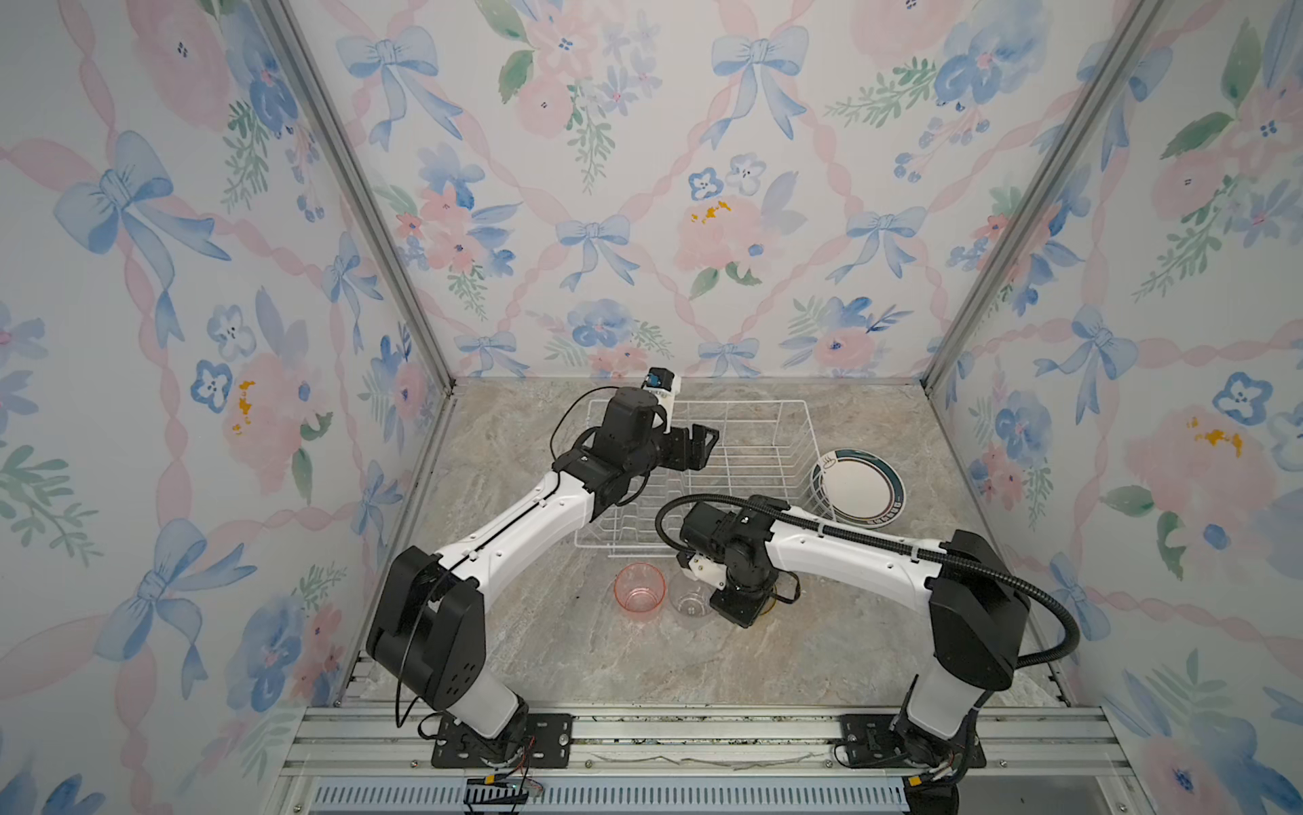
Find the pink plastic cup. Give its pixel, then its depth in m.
(639, 587), 0.901 m
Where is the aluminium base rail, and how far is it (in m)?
(612, 742), 0.767 m
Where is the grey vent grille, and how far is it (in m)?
(329, 795), 0.717 m
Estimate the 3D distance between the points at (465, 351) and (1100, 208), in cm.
122.8
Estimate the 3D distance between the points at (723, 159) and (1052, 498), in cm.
82.9
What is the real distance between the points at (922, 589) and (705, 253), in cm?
75.8
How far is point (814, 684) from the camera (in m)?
0.81
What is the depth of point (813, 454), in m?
0.97
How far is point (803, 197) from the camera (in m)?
0.93
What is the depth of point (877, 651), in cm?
84.4
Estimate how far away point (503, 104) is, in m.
0.81
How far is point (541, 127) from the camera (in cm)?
83.7
